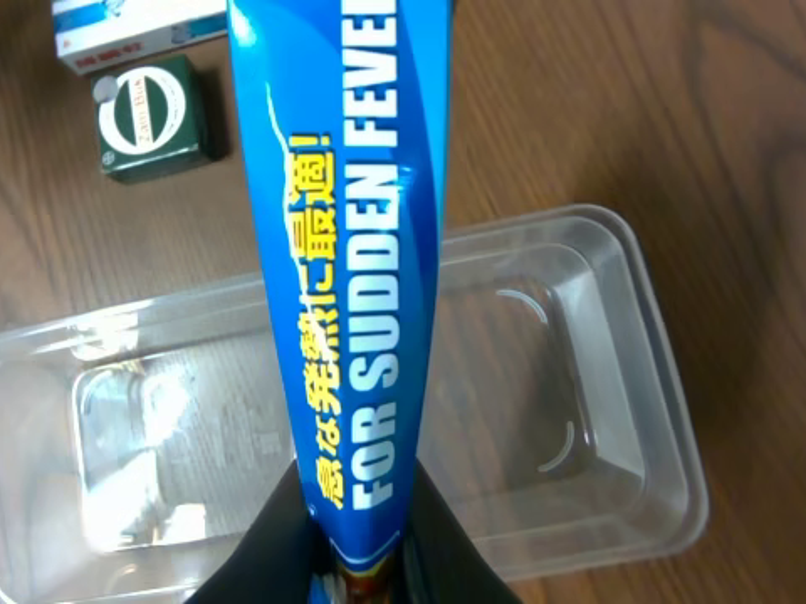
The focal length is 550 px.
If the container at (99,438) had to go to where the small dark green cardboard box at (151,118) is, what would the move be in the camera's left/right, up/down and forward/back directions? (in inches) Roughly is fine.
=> 1 right, 8 up and 0 back
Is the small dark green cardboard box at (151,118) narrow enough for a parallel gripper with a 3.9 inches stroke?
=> Yes.
